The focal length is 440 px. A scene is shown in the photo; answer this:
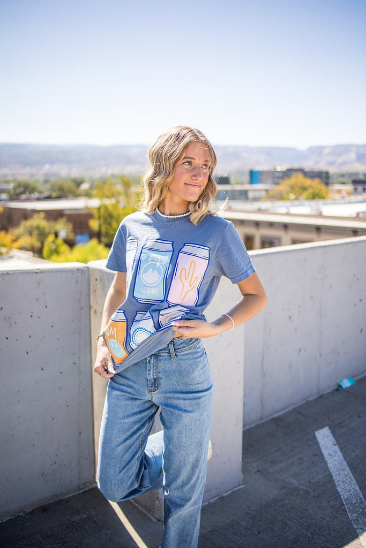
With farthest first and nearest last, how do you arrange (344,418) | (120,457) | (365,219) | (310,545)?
(365,219) → (344,418) → (310,545) → (120,457)

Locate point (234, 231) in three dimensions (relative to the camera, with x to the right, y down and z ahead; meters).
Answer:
(0.22, -0.18, 1.87)

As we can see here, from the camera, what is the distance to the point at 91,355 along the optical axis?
280 cm

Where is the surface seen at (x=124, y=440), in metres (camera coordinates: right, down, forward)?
(-0.25, 0.70, 1.86)

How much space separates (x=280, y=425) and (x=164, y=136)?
2.86 metres

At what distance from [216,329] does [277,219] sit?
27122 millimetres

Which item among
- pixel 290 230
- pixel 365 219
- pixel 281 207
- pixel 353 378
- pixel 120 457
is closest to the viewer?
pixel 120 457

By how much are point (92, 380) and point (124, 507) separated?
0.78 m

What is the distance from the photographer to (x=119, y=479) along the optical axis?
73.6 inches

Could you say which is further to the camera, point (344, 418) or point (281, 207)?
point (281, 207)

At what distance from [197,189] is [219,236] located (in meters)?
0.22

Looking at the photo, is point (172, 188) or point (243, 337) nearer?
point (172, 188)

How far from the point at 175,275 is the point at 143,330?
0.85 feet

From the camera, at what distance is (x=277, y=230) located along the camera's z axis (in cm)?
2730

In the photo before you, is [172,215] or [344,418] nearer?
[172,215]

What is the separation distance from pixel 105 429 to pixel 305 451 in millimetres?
2059

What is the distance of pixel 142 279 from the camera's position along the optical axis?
1.84 meters

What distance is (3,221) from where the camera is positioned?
251 feet

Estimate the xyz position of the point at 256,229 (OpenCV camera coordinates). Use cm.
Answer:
(491, -297, 2939)

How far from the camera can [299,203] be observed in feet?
120

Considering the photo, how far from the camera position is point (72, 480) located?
9.16ft

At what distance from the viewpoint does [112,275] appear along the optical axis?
2.48 metres

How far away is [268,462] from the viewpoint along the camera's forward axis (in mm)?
3242
